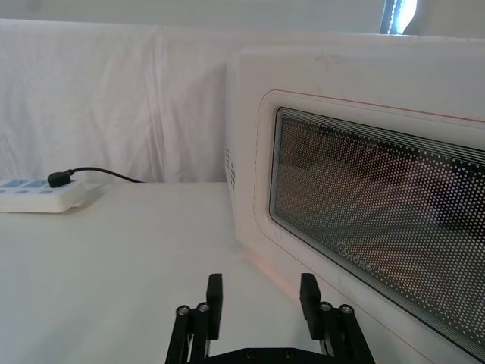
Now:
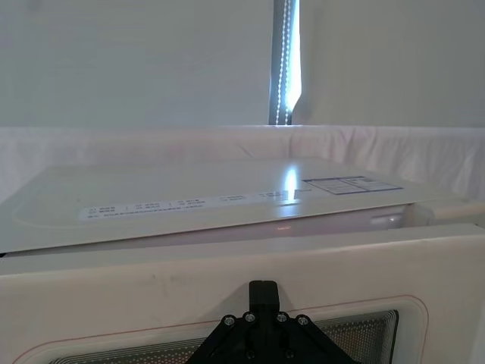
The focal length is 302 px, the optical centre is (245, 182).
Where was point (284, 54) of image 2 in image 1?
out of view
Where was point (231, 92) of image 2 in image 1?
[347, 13]
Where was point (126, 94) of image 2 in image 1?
[260, 13]
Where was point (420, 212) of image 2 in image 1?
out of view
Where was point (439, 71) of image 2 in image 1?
out of view
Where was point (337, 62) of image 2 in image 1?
out of view
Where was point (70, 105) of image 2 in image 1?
[218, 22]
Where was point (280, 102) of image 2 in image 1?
[391, 23]
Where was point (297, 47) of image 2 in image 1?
out of view
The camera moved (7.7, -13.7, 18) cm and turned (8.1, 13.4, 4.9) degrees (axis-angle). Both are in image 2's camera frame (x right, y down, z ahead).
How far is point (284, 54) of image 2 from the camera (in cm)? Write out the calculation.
Match in image 1: out of view, so can't triangulate
Depth ≈ 76.7 cm
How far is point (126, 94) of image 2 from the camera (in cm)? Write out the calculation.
Match in image 1: (260, 13)
Lens distortion: small
Without the rotation = (260, 13) rotated by (-8.1, -13.4, -4.9) degrees = (178, 65)
Parallax in x = 178 − 126 = 52 px
Pixels from centre = 178 − 245 = -67 px
Depth = (focal length × move right − pixels from centre × move ahead) / parallax = (302 × 7.7 − (-67) × 18) / 52 = (2325.4 − (-1206)) / 52 = 3531.4 / 52 = 67.9 cm
